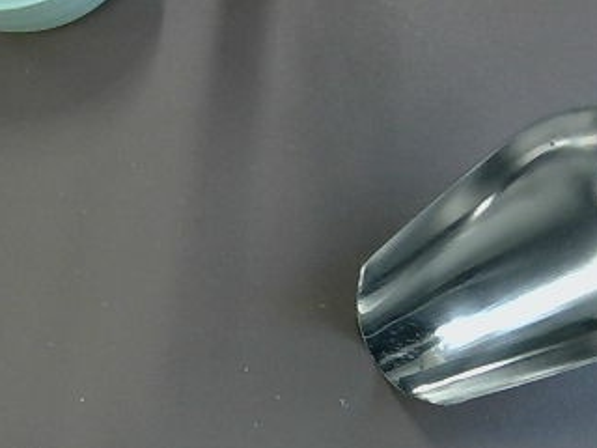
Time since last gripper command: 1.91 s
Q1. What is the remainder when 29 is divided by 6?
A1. The remainder is 5.

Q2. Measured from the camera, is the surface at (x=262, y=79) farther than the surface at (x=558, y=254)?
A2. yes

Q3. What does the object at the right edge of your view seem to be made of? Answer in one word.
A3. Metal

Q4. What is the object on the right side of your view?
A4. A shiny, scoop-like object

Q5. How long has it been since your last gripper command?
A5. 1.91 seconds

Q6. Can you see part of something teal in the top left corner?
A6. Yes, the edge of something teal is visible there.

